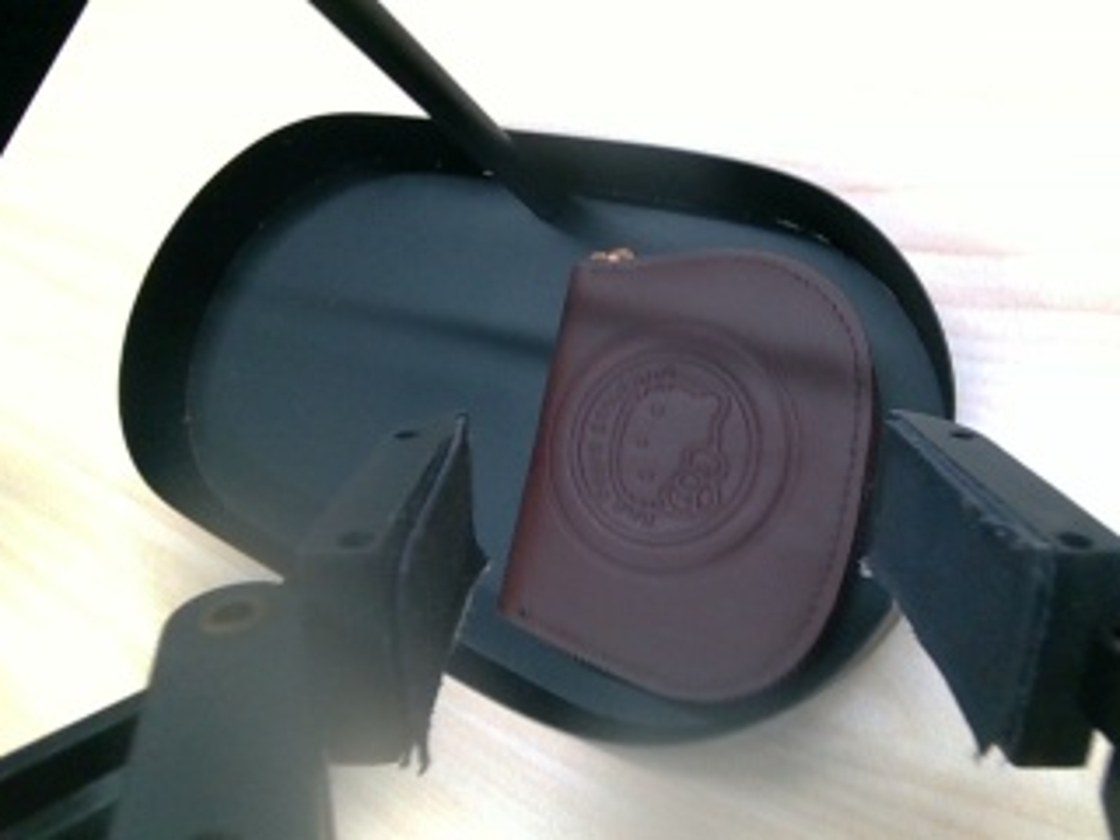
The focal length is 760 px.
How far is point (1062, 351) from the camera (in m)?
0.184
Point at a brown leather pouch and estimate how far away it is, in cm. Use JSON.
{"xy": [698, 463], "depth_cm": 18.1}
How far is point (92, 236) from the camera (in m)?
0.377
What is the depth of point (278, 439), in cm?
28.3
